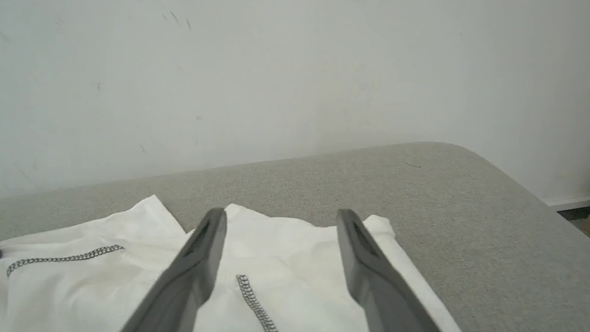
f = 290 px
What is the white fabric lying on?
The white fabric is lying on the grey surface.

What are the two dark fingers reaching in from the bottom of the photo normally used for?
They are normally used for gripping and picking things up.

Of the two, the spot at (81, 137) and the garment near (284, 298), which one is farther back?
the spot at (81, 137)

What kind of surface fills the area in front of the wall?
It is a plain grey surface with rounded corners.

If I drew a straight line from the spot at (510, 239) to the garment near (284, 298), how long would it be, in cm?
22 centimetres

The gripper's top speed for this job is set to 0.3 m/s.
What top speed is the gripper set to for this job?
0.3 m/s

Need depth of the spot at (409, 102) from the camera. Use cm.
55 centimetres

